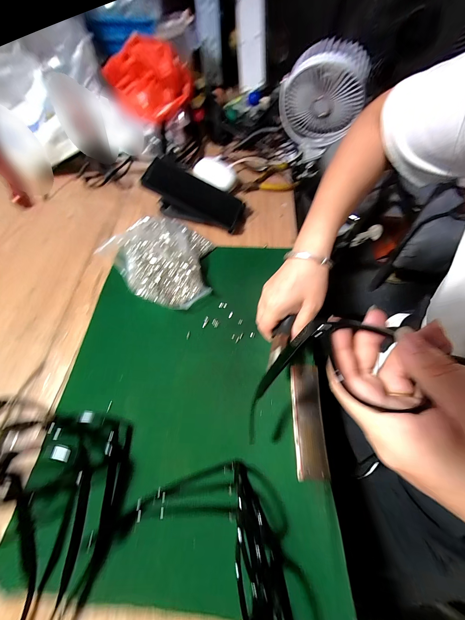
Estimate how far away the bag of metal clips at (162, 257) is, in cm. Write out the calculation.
Endpoints: (135, 222), (204, 297)
Actual size ≈ 15.9 cm
Apparent size = sqrt((204 - 135)^2 + (297 - 222)^2) = 102 px
Focal length ≈ 220 px
Distance = focal length * actual size / apparent size = 220 * 15.9 / 102 = 34.3 cm
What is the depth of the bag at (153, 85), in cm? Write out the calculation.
Endpoints: (124, 43), (182, 108)
Actual size ≈ 18.7 cm
Apparent size = sqrt((182 - 124)^2 + (108 - 43)^2) = 87 px
Distance = focal length * actual size / apparent size = 220 * 18.7 / 87 = 47.3 cm
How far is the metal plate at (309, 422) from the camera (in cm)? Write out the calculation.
Endpoints: (305, 362), (315, 481)
Actual size ≈ 13.8 cm
Apparent size = sqrt((315 - 305)^2 + (481 - 362)^2) = 119 px
Distance = focal length * actual size / apparent size = 220 * 13.8 / 119 = 25.5 cm
